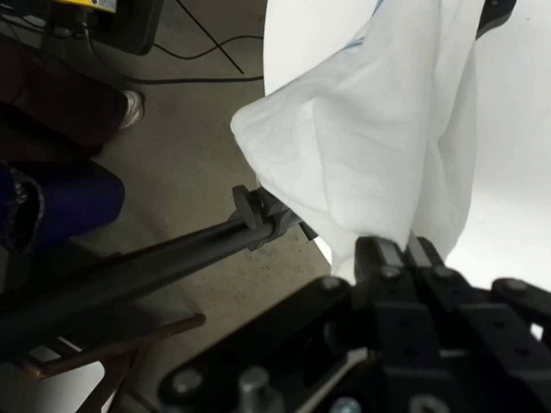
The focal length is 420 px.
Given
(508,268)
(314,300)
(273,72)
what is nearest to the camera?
(314,300)

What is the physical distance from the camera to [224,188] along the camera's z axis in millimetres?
1505

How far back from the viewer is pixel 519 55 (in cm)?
47.1

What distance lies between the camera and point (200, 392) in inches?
3.33

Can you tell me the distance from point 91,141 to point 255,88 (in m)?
0.62

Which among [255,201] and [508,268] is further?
[508,268]

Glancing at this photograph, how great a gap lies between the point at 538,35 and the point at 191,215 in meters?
1.29

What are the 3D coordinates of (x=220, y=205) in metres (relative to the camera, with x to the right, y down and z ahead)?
(-0.195, -0.005, 1.523)

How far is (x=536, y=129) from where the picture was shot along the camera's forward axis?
47.6cm

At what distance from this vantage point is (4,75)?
1.12m

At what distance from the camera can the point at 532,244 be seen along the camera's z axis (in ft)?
1.64

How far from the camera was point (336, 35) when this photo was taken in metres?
0.56

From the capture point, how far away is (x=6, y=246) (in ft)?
4.58

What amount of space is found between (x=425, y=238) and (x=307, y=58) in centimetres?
48.1

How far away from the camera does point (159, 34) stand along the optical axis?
150.6 cm

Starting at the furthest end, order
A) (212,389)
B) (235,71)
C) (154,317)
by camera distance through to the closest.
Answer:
1. (154,317)
2. (235,71)
3. (212,389)

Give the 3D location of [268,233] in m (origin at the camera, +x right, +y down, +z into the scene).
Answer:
(-0.005, 0.024, 0.376)

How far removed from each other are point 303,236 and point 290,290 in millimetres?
205

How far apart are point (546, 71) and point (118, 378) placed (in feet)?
4.12

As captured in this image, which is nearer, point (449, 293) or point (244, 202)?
point (449, 293)

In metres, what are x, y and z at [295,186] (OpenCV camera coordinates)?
(0.009, -0.009, 0.183)

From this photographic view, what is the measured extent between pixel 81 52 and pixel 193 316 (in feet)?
3.56

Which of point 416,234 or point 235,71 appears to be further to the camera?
point 235,71
